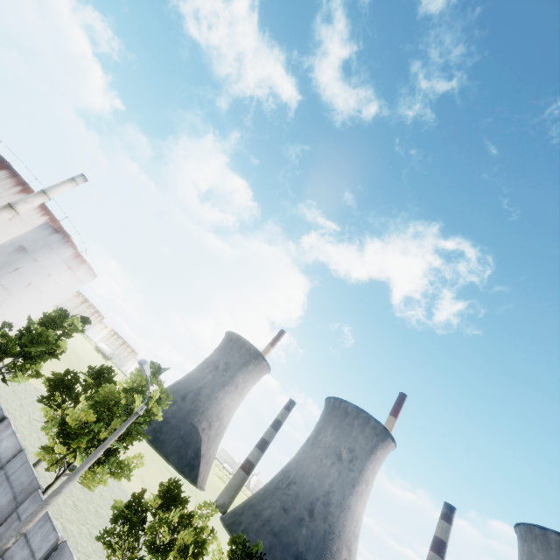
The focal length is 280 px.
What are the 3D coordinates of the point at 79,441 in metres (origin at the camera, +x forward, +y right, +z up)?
(14.69, -10.53, -8.47)

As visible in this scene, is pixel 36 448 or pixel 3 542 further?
pixel 36 448

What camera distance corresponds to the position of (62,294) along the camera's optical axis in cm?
5119

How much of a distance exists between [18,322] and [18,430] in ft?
97.5

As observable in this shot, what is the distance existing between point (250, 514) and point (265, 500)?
4649 mm

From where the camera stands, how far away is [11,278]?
4469 cm

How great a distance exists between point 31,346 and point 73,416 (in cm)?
1244

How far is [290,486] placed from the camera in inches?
2864

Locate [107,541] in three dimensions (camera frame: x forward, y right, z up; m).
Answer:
(13.12, -8.10, -12.24)

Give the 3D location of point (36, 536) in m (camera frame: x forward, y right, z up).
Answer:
(11.58, -10.08, -10.62)

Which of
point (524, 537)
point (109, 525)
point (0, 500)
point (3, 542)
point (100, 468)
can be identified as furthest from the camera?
point (524, 537)

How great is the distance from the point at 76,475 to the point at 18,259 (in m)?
49.1

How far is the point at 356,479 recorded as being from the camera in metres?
74.5

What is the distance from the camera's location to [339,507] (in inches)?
2726

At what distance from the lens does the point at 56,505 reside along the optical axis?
2128cm

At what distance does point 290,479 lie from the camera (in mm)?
74688

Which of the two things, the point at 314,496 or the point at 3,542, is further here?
the point at 314,496

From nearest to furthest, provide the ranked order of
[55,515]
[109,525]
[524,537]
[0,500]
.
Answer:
[0,500]
[55,515]
[109,525]
[524,537]

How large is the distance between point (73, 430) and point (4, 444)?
465cm

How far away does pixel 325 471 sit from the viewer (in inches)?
2933

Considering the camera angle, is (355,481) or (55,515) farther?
(355,481)

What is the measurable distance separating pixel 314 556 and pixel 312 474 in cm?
1568

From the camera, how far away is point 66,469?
1591cm
